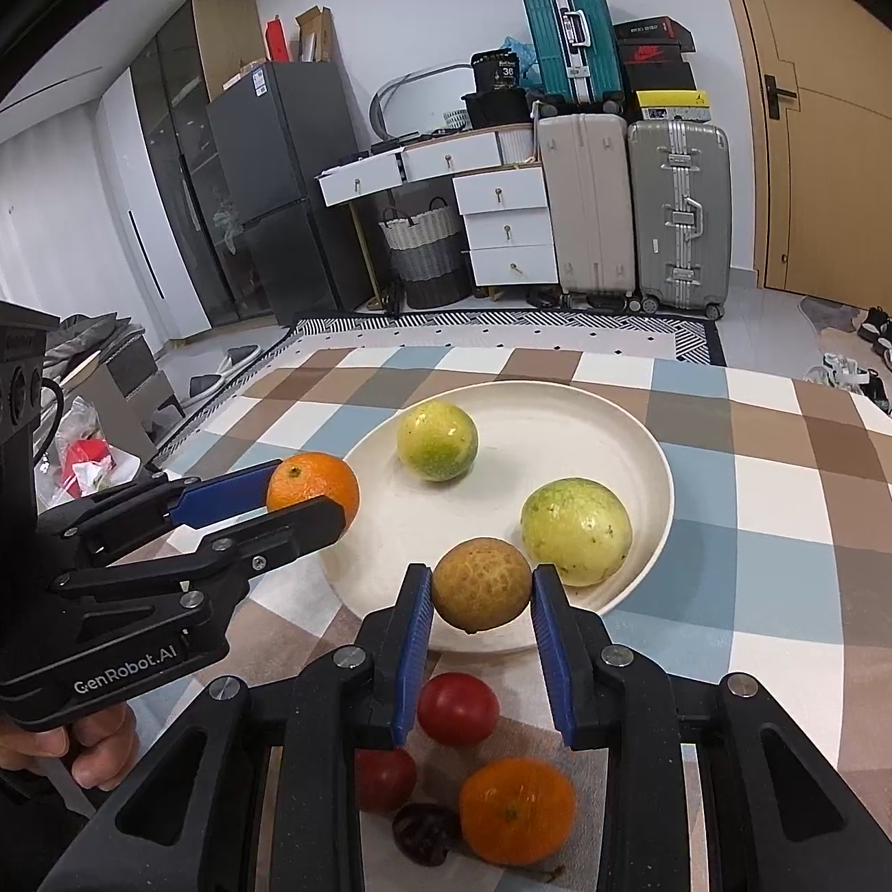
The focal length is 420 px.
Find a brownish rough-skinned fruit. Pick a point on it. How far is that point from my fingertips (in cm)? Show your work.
Where the fingertips would meet: pixel (484, 591), depth ≈ 12.9 cm
Brownish rough-skinned fruit: pixel (483, 584), depth ≈ 10.8 cm
Ahead = object depth - fingertip depth = 10.8 - 12.9 = -2.1 cm
Right of the fingertips ≈ 0.0 cm
Down from the fingertips ≈ -0.8 cm
Straight-line distance = √(ahead² + right² + down²) = √((-2.1)² + 0.0² + (-0.8)²) = 2.2 cm
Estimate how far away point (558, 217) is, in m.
1.280
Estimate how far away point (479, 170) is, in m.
1.249
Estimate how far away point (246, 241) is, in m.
1.731
